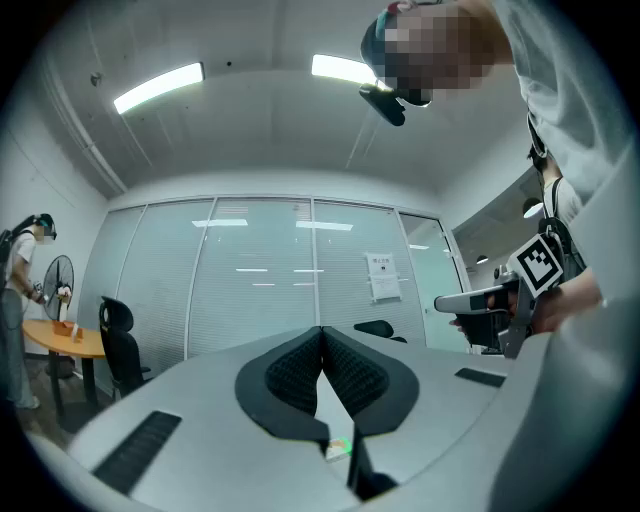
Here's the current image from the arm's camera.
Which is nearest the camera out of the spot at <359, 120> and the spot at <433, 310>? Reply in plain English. Between the spot at <359, 120> and the spot at <433, 310>, the one that comes first in depth is the spot at <433, 310>.
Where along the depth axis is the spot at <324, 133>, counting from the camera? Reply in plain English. The z-distance from the camera to the spot at <324, 133> is 206 centimetres.
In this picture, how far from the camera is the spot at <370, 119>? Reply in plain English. The image puts the spot at <370, 119> at a depth of 180 centimetres.
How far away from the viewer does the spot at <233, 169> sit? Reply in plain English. The estimated depth of the spot at <233, 169> from the camera is 181 centimetres.
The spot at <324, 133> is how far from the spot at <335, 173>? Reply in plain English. In the real scene, the spot at <335, 173> and the spot at <324, 133> are separated by 78 centimetres, point to point.
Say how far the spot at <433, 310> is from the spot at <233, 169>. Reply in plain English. Going straight from the spot at <433, 310> to the spot at <233, 169> covers 321 centimetres.
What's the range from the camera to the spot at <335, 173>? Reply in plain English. The spot at <335, 173> has a depth from the camera of 207 centimetres.
